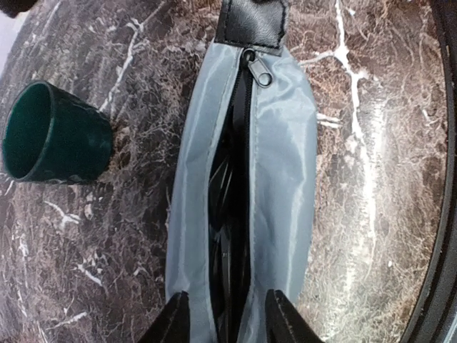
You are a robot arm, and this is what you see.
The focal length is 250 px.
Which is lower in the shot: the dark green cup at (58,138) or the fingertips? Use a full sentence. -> The fingertips are lower in the shot.
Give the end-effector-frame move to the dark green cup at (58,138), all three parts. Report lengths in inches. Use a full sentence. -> Reaching the dark green cup at (58,138) means the fingers travel 5.0 in left, 1.9 in up and 3.5 in forward.
